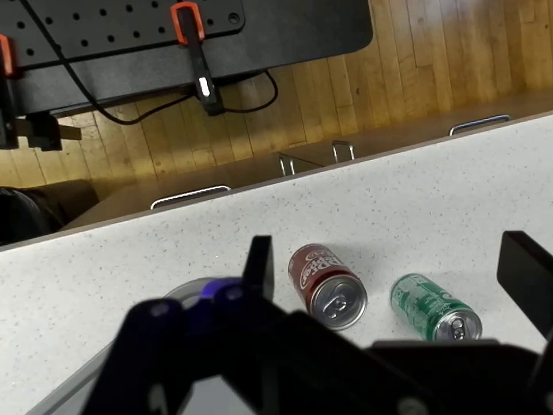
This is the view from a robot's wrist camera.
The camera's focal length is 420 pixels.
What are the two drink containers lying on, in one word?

Countertop

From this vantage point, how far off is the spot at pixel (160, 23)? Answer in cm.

44.4 cm

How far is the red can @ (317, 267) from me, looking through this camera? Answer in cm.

40.0 cm

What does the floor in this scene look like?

It is a floor of narrow, yellowish-brown wooden boards.

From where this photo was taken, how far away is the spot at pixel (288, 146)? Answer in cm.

132.3 cm

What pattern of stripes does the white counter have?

It has no stripes; it's speckled.

